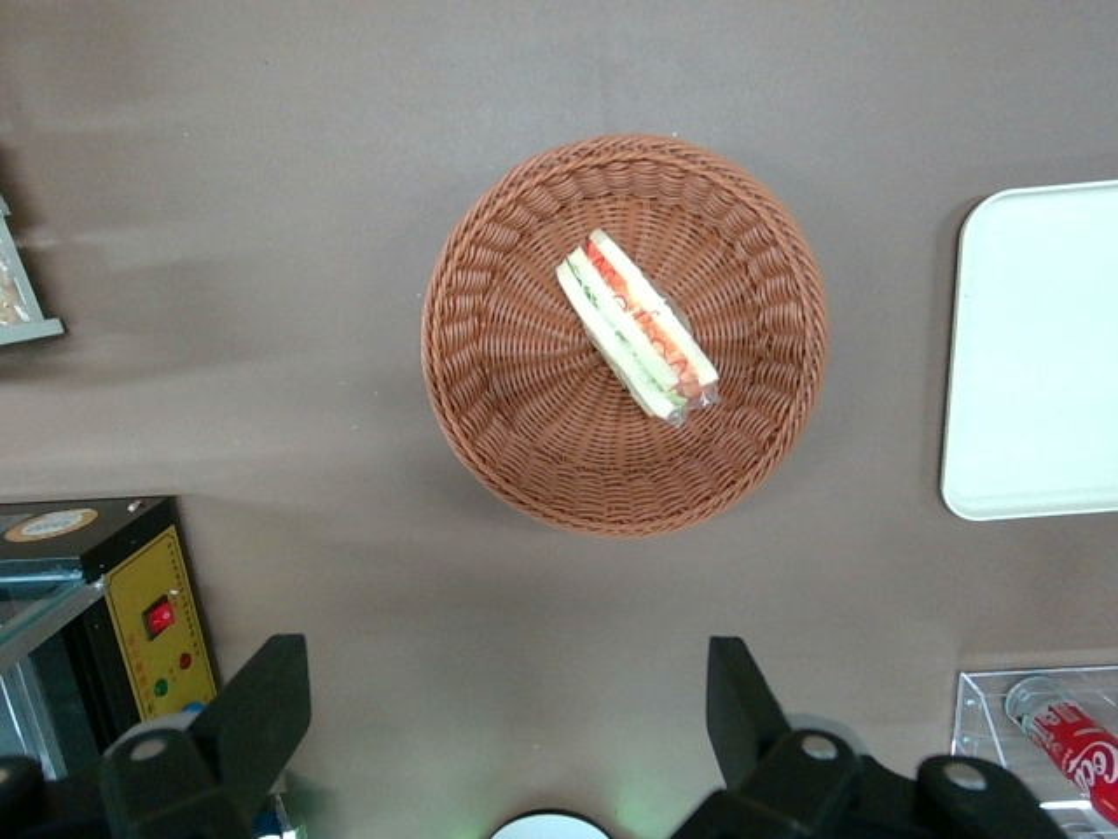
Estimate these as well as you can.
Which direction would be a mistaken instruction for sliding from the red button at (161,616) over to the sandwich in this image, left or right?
left
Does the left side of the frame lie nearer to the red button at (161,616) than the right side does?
yes
